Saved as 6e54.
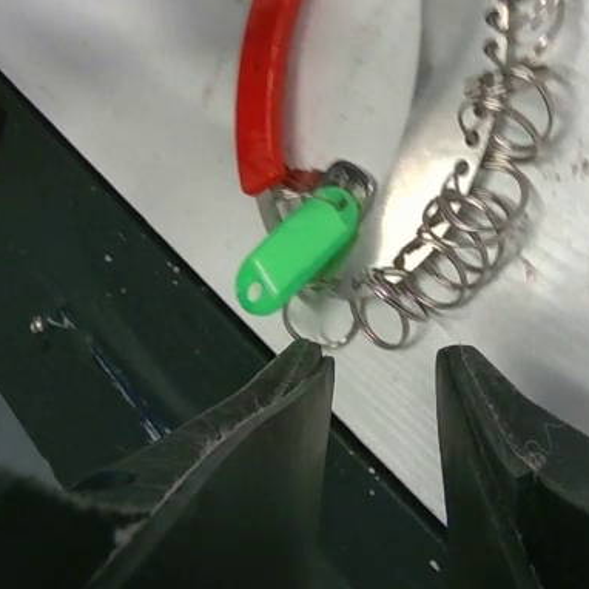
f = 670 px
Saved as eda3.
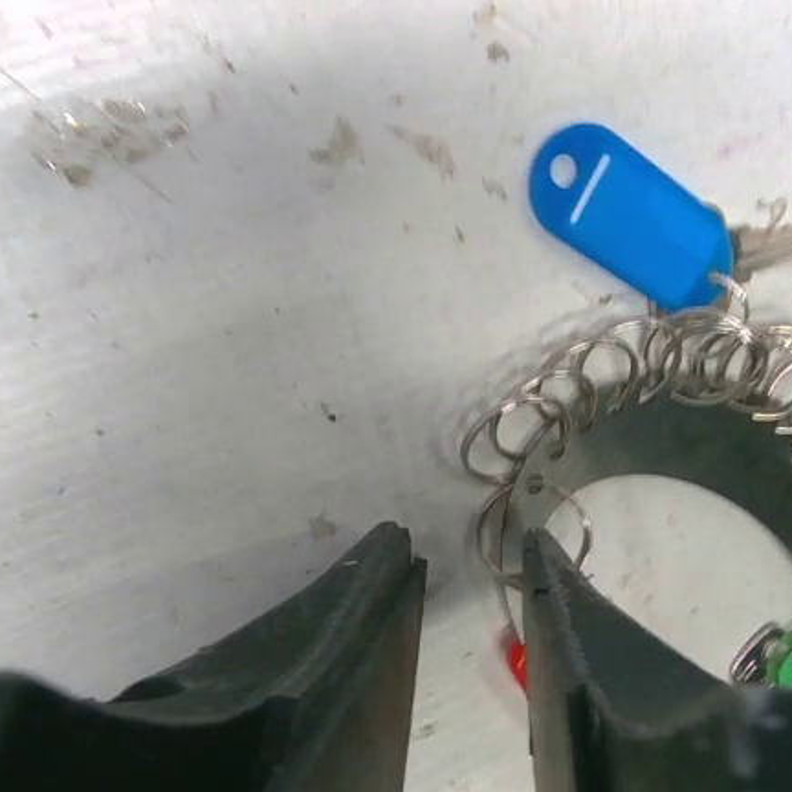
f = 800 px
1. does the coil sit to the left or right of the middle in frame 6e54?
right
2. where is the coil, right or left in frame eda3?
right
